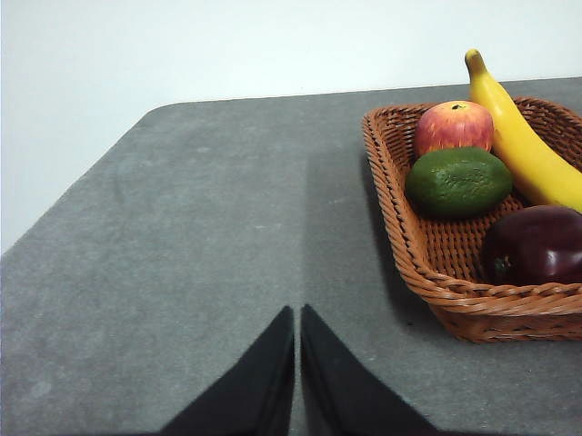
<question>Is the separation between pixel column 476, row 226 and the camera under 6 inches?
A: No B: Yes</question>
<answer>A</answer>
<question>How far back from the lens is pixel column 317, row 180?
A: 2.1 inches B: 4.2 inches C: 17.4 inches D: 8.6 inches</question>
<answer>C</answer>
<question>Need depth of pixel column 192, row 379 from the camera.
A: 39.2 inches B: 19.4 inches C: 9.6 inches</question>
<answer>C</answer>
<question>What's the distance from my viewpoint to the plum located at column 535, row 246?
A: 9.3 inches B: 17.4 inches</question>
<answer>A</answer>
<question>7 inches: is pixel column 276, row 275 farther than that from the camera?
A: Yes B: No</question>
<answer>A</answer>
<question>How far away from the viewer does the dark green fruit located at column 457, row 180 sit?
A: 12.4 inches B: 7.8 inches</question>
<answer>A</answer>
